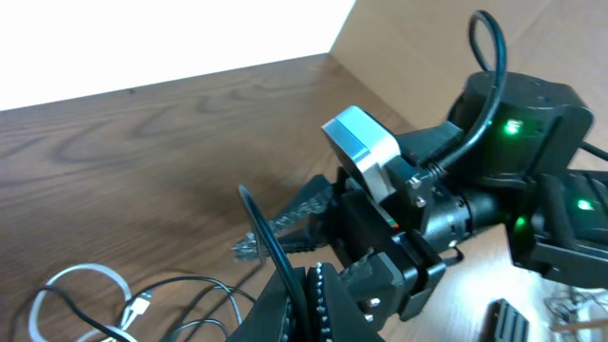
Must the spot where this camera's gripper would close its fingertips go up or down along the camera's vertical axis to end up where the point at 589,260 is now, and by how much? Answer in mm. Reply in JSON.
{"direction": "down", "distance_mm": 21}

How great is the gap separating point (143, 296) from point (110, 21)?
1.267 feet

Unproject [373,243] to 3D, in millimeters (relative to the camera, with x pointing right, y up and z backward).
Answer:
(40, -43, -184)

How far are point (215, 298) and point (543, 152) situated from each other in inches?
14.55

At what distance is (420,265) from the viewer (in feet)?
0.56

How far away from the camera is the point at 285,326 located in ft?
0.21

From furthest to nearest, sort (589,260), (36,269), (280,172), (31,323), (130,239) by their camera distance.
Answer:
(280,172) → (130,239) → (36,269) → (31,323) → (589,260)

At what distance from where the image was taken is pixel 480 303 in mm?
572

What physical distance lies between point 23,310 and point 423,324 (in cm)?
51.6

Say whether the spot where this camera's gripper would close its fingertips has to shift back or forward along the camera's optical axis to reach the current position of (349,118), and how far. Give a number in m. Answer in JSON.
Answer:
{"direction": "forward", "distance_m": 0.069}

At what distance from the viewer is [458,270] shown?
60.7 centimetres

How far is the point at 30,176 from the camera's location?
38.7cm

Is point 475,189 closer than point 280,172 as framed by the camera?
Yes

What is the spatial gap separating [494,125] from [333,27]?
2.826 ft

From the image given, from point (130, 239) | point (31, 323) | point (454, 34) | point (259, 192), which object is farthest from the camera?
point (454, 34)

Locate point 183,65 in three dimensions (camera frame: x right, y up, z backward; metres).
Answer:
(-0.240, 0.209, -0.604)

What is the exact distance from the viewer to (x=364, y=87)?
37.81 inches

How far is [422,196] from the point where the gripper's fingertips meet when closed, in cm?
10.1

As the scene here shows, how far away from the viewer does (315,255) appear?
489 millimetres

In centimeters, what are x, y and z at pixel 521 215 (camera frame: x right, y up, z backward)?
(14.7, -3.0, -20.9)

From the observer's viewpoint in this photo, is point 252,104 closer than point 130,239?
No

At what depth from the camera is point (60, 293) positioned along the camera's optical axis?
1.065ft

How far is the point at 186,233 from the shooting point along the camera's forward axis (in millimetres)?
425

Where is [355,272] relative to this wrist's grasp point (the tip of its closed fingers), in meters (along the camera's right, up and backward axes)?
(0.028, -0.021, -0.071)

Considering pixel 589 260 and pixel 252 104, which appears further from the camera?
pixel 252 104

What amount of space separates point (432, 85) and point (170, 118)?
2.236ft

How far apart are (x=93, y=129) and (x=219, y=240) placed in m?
0.26
